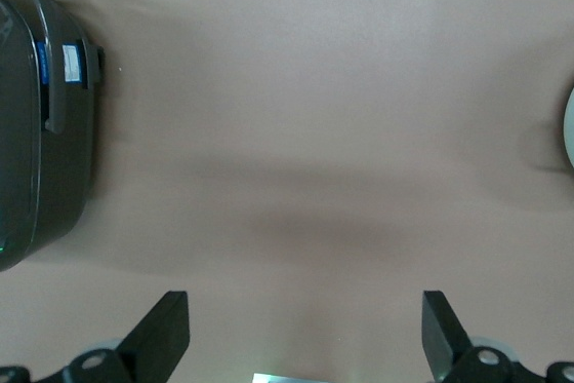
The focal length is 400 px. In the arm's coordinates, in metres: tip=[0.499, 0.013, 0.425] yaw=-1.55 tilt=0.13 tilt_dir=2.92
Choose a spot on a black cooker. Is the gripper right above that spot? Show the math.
Black cooker: pixel (41, 125)
Going straight down, the gripper lands at: (333, 129)
Error right in the image ≈ -0.327 m
Error up in the image ≈ 0.033 m
Image right, in the arm's axes = (cos(yaw), sin(yaw)) = (cos(-1.55), sin(-1.55)) = (0.021, -1.000)
Image up, in the arm's axes = (-sin(yaw), cos(yaw)) = (1.000, 0.021)
Move = error right × image right + error up × image up = -0.327 × (0.021, -1.000) + 0.033 × (1.000, 0.021) = (0.026, 0.328) m
New position = tip + move = (0.499, 0.013) + (0.026, 0.328) = (0.525, 0.341) m
Length of the move = √(0.026² + 0.328²) = 0.329 m
Lined up (within 0.02 m)? 0.329 ≥ 0.02, so no
